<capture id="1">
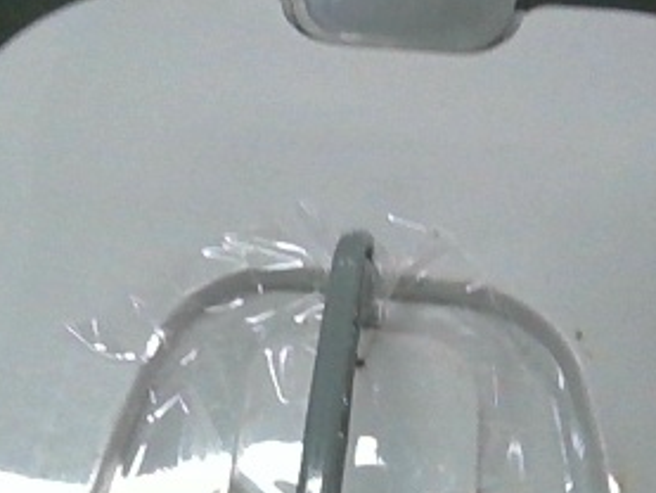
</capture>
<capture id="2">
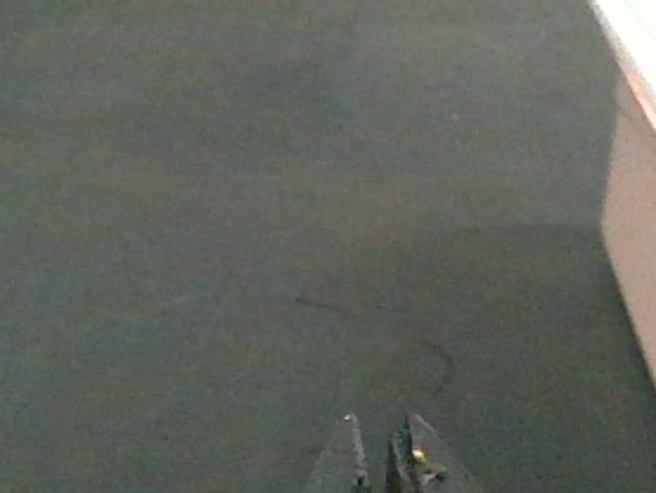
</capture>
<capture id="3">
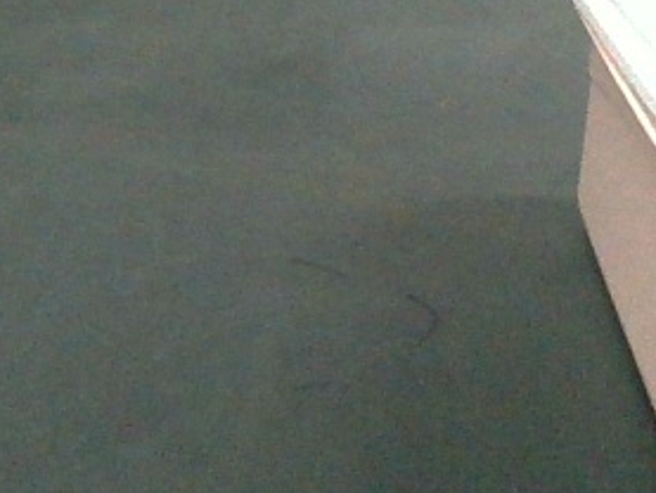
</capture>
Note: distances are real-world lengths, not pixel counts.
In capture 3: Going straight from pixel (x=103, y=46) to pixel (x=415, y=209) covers 15 in.
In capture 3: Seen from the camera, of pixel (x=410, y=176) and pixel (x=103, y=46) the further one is pixel (x=103, y=46).
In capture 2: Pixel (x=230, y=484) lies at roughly 16 in from the camera.
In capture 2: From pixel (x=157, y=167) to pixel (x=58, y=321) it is 7 in.
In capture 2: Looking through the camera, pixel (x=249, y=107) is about 28 in away.
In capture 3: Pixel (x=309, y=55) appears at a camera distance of 32 in.
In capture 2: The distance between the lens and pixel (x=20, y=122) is 27 in.
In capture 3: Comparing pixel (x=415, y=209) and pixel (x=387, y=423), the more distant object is pixel (x=415, y=209).
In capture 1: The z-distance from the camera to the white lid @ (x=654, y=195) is 8 in.
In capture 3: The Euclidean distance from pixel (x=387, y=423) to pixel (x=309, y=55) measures 18 in.
